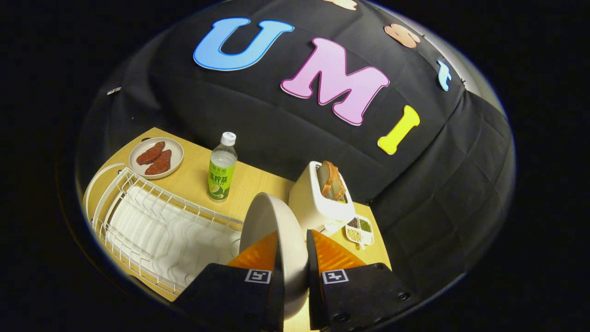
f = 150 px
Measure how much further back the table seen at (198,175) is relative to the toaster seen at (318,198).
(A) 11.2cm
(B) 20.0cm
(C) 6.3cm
(C)

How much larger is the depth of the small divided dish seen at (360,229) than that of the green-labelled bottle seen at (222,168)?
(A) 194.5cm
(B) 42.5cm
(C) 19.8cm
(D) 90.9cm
(C)

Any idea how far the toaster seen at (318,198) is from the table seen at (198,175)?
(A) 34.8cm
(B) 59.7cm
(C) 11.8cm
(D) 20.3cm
(A)

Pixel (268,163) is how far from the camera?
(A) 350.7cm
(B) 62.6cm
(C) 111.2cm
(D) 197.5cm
(B)

